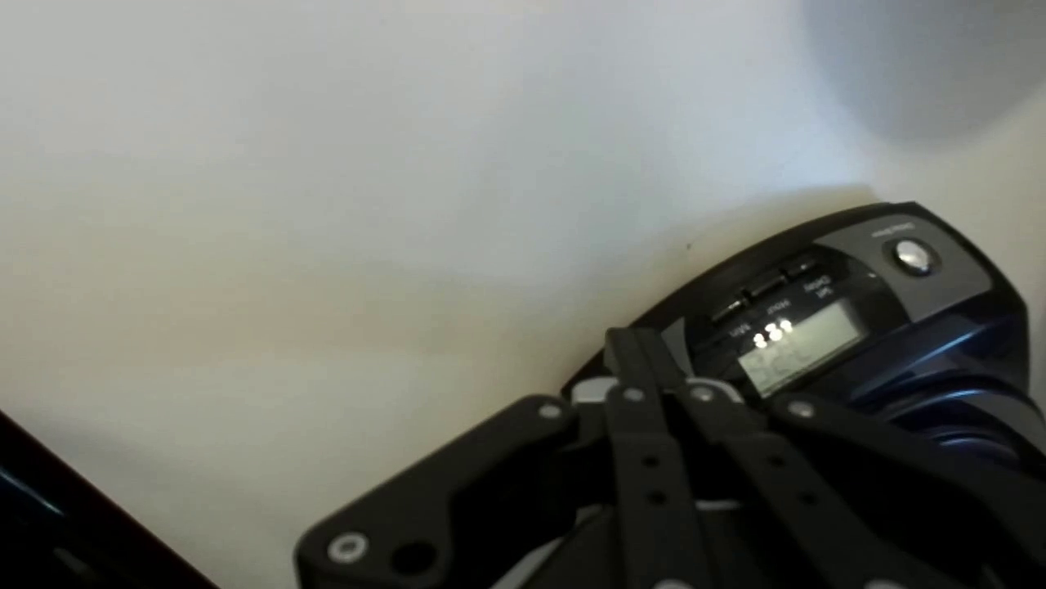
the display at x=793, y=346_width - 0.6 inches
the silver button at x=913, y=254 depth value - 7.0 inches
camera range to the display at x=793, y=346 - 6.7 inches
